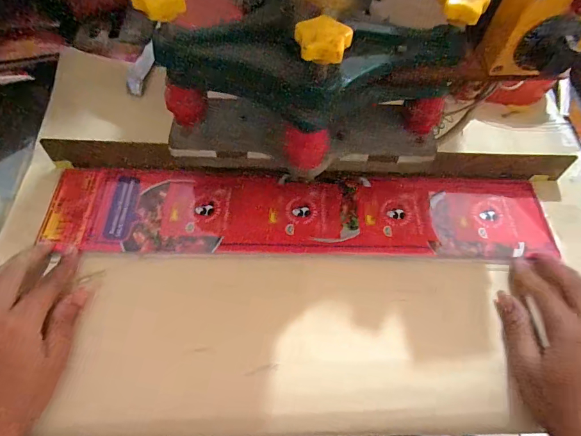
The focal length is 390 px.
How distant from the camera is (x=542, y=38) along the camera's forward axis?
0.287 meters

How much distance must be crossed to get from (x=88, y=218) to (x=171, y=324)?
0.157 m

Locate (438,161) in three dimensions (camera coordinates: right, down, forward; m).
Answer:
(0.178, -0.067, 0.455)

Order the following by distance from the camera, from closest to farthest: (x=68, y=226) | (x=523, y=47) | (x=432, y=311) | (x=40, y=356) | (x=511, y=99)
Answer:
(x=523, y=47), (x=40, y=356), (x=432, y=311), (x=68, y=226), (x=511, y=99)

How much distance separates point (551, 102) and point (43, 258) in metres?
0.654

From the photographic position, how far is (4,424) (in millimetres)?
305

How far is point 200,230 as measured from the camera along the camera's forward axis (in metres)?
0.416

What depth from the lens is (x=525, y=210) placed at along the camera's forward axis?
1.435 feet

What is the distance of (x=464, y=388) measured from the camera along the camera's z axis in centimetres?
34.5

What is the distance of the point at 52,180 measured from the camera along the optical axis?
1.473 ft

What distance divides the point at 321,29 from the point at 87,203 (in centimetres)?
32.3

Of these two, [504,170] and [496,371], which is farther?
[504,170]

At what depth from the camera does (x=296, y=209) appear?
0.430 m

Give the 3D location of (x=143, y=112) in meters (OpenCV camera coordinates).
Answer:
(-0.188, -0.136, 0.503)

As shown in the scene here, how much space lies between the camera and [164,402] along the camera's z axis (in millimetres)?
337

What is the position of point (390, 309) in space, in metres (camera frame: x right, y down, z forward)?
(0.098, 0.088, 0.371)

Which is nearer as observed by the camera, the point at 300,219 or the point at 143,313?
the point at 143,313

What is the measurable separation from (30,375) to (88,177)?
0.700 feet

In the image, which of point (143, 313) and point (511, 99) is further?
point (511, 99)

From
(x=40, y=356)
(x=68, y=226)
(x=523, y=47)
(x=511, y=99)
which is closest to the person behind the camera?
(x=523, y=47)

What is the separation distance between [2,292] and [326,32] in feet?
1.096

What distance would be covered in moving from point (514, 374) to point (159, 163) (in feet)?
1.383

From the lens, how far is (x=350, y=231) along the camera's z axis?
0.420 metres
